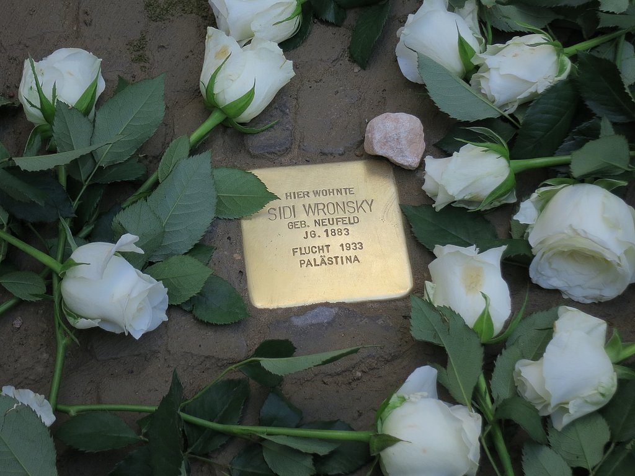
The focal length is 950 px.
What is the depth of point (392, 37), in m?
0.637
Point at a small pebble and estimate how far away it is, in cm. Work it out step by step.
Location: (396, 139)
Edges: (366, 126), (423, 152)
Size in the image = sqrt((423 - 366)^2 + (152 - 126)^2) = 63 px
Physical size ≈ 3.9 cm
Depth = focal length * physical size / size in the image = 950 * 3.9 / 63 = 58.8 cm
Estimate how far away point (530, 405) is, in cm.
51.3
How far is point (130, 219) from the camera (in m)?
0.540
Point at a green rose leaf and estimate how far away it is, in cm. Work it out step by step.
Location: (184, 206)
Edges: (164, 259), (201, 154)
Size in the image = sqrt((201 - 164)^2 + (259 - 154)^2) = 111 px
Physical size ≈ 6.5 cm
Depth = focal length * physical size / size in the image = 950 * 6.5 / 111 = 55.6 cm
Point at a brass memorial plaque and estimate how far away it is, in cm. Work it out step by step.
Location: (327, 237)
Edges: (244, 258), (400, 215)
Size in the image = sqrt((400 - 244)^2 + (258 - 215)^2) = 162 px
Physical size ≈ 10.1 cm
Depth = focal length * physical size / size in the image = 950 * 10.1 / 162 = 59.2 cm
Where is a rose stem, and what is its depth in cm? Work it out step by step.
Location: (230, 429)
Edges: (57, 406), (369, 439)
Size in the image = sqrt((369 - 57)^2 + (439 - 406)^2) = 314 px
Physical size ≈ 17.1 cm
Depth = focal length * physical size / size in the image = 950 * 17.1 / 314 = 51.7 cm
